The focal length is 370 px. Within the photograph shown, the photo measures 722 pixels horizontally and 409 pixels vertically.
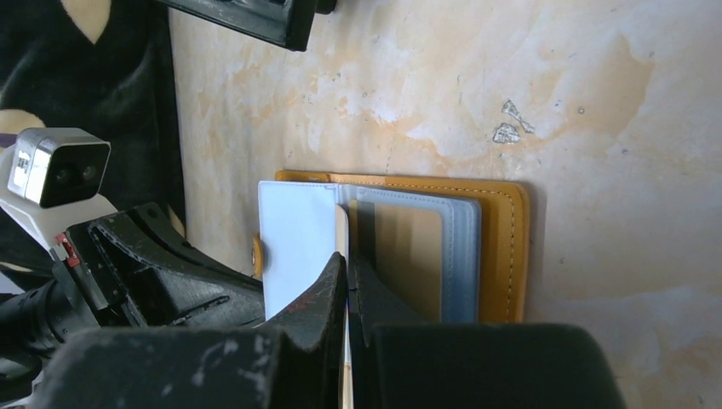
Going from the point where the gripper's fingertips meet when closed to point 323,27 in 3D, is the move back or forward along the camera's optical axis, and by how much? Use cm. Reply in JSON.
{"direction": "forward", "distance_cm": 2.4}

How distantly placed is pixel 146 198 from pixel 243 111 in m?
0.255

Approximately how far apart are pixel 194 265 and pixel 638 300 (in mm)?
229

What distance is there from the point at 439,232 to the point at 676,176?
6.1 centimetres

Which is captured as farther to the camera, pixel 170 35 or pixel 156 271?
pixel 170 35

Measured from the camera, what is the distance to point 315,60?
7.16 inches

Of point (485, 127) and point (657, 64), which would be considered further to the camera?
point (485, 127)

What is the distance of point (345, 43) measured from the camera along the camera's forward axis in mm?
161

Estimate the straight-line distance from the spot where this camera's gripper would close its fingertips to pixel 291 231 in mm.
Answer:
53

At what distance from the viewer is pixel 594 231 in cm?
8.8

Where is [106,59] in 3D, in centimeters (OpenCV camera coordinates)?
(-27.7, -16.1, 39.6)

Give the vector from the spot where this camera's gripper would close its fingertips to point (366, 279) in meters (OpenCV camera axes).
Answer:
(0.006, 0.001, -0.039)

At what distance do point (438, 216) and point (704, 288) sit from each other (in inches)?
2.56

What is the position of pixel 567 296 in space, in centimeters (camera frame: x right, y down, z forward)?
(5.4, 2.3, 9.5)

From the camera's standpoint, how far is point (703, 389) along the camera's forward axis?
75 mm

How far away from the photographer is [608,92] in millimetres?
82

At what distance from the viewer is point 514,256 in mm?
104

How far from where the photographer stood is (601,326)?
89 millimetres

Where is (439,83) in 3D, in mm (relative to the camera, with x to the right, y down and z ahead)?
(26, -41, 121)

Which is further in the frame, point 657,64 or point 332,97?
point 332,97

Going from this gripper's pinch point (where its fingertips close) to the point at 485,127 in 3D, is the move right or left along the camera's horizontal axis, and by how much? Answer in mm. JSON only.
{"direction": "right", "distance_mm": 41}

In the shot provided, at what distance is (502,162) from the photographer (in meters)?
0.106

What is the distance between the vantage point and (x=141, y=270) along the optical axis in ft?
0.739

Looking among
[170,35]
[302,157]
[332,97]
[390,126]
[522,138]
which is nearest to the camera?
[522,138]

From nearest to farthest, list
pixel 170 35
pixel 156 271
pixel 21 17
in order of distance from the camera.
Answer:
1. pixel 156 271
2. pixel 21 17
3. pixel 170 35

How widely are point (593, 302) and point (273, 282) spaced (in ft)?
0.517

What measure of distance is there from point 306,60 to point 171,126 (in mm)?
331
